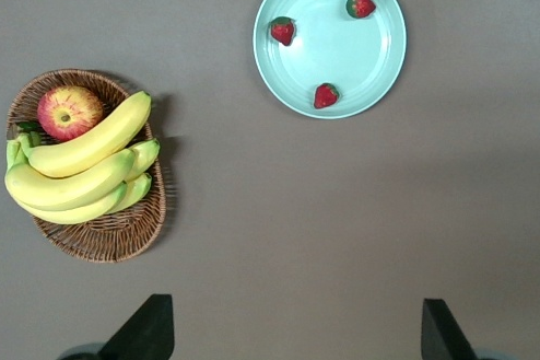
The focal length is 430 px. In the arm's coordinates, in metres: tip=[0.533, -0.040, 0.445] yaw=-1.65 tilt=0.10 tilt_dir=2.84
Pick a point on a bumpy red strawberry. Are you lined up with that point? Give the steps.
Bumpy red strawberry: at (281, 25)
Spot straight below the gripper: (324, 147)
Offset right in the image ≈ -0.051 m
Offset up in the image ≈ 0.162 m
Image right, in the arm's axes = (cos(yaw), sin(yaw)) = (cos(-1.65), sin(-1.65)) = (-0.079, -0.997)
Image up, in the arm's axes = (-sin(yaw), cos(yaw)) = (0.997, -0.079)
Move = offset right * image right + offset up * image up = -0.051 * (-0.079, -0.997) + 0.162 * (0.997, -0.079) = (0.166, 0.038) m
Goal = tip + move = (0.533, -0.040) + (0.166, 0.038) = (0.699, -0.002) m
Length of the move = sqrt(0.166^2 + 0.038^2) = 0.170 m
Lined up (within 0.02 m)? 0.170 >= 0.02, so no
